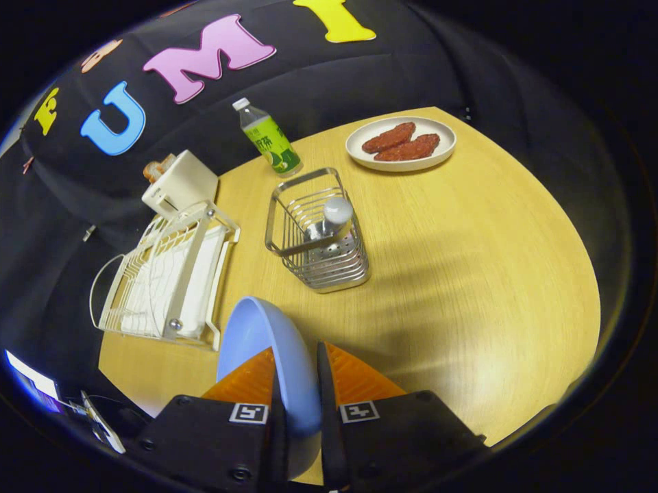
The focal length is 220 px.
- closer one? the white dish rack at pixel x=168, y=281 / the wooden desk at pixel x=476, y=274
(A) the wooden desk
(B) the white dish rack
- A
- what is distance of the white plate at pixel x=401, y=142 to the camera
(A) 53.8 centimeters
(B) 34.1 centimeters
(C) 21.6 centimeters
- B
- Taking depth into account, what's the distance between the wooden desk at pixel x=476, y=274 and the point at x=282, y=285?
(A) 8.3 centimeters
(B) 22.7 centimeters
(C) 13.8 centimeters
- B
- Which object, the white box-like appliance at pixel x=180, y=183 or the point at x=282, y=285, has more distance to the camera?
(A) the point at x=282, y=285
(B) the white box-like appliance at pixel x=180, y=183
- B
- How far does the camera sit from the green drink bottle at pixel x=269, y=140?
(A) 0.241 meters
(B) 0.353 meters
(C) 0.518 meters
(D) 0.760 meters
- B
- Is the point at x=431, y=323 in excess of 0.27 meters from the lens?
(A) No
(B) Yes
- A
